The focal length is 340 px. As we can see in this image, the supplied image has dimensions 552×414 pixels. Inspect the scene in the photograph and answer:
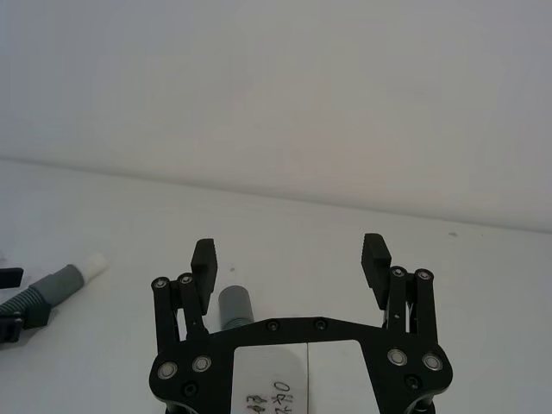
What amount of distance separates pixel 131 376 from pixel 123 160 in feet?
1.099

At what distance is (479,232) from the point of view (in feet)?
1.369

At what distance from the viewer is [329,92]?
1.282 ft

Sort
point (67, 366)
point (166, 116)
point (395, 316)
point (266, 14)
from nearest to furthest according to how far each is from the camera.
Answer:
1. point (395, 316)
2. point (67, 366)
3. point (266, 14)
4. point (166, 116)

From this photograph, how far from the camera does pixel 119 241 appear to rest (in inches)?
14.60

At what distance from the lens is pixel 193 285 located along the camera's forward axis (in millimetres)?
143

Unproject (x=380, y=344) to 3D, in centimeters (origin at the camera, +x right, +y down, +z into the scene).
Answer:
(3.4, 4.6, 11.2)

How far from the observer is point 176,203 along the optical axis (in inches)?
17.19

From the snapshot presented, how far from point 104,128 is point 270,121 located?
0.238 metres

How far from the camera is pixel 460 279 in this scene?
13.67 inches

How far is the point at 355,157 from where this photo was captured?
1.397ft

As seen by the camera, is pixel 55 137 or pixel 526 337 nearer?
pixel 526 337

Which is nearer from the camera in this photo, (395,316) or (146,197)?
(395,316)

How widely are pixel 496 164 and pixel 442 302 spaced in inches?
7.76

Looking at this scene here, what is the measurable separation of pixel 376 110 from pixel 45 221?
0.409m

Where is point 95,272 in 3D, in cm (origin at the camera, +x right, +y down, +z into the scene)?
(-17.6, 6.4, 32.5)

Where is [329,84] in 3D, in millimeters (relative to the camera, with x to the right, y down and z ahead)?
(60, -139, 386)

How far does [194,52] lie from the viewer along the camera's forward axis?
39.5 cm

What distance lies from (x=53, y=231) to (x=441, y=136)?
460 mm

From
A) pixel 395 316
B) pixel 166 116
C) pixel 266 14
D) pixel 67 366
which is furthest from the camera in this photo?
pixel 166 116

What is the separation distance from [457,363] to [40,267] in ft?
1.282

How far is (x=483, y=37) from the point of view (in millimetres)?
338
